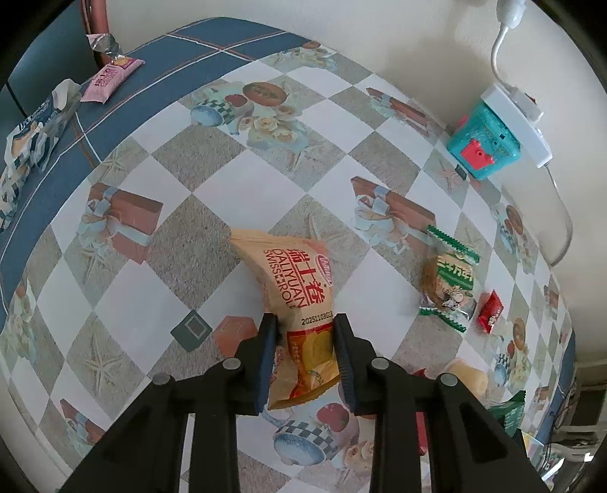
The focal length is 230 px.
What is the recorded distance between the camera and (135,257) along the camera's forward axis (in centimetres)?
14.0

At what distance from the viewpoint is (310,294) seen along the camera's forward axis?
0.355 ft

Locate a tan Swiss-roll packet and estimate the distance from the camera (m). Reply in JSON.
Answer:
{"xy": [294, 288], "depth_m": 0.107}

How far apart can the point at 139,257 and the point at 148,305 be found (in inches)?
1.43

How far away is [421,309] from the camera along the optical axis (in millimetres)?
161

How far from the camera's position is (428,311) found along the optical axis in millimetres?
164

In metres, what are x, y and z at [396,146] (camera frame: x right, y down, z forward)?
(0.102, -0.125, 0.219)

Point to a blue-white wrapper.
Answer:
[34,132]

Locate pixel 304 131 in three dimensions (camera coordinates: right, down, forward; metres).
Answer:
(0.001, -0.122, 0.197)

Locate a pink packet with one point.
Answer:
(110, 77)

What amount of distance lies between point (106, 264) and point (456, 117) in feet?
1.488

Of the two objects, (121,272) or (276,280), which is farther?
(121,272)

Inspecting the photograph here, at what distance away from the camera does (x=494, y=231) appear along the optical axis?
8.86 inches

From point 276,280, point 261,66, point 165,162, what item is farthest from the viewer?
point 261,66

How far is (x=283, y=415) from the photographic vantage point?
0.440 feet

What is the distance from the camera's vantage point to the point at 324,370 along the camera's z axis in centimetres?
10.6

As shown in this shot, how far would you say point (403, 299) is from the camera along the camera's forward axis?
0.173 m

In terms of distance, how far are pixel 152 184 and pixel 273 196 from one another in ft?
0.339

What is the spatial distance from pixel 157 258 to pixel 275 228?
0.296 ft

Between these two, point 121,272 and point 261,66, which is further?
point 261,66
